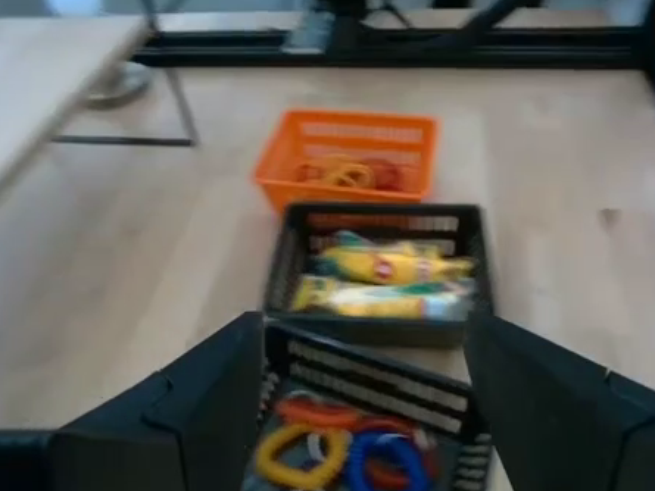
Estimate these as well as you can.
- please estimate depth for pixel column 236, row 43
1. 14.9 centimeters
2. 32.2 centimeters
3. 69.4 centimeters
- 3
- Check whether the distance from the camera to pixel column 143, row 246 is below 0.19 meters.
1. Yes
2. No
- 2
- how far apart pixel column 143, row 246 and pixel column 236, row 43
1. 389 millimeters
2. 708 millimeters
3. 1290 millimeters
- 1
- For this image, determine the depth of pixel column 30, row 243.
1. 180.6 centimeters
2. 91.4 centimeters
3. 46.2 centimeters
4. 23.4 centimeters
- 3
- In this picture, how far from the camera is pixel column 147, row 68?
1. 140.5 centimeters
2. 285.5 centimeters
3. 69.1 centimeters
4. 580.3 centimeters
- 3
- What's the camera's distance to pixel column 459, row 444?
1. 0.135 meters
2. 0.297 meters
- 2
